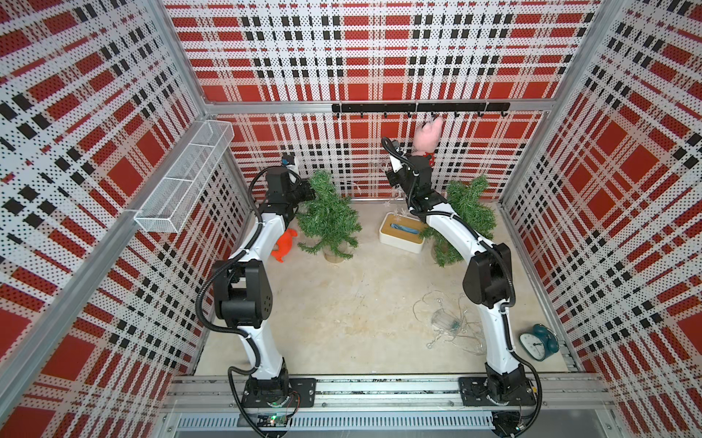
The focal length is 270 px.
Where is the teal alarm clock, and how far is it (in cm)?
(539, 343), 77.0 cm
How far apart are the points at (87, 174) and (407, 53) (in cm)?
84.8
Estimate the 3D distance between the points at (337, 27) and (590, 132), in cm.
80.2
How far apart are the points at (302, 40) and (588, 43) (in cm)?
82.0
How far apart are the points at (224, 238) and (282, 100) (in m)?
0.57
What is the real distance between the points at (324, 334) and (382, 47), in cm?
89.7
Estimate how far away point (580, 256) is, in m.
0.84
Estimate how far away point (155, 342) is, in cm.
71.2
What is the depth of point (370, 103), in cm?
93.2
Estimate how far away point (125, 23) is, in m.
0.64
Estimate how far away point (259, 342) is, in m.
0.57
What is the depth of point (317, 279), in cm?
98.8
